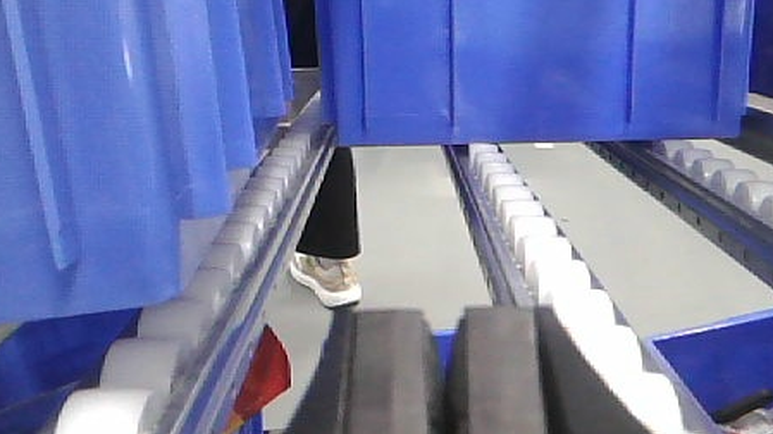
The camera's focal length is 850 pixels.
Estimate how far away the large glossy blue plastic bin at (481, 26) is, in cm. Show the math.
True size ≈ 32.0 cm
Opposite edges: (319, 30), (750, 21)
Size in the image = √((750 − 319)² + (30 − 21)²) = 431 px
Distance = focal length × true size / size in the image = 850 × 32.0 / 431 = 63.1 cm
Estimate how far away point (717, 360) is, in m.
1.038
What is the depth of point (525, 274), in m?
0.409
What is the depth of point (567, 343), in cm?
10.2
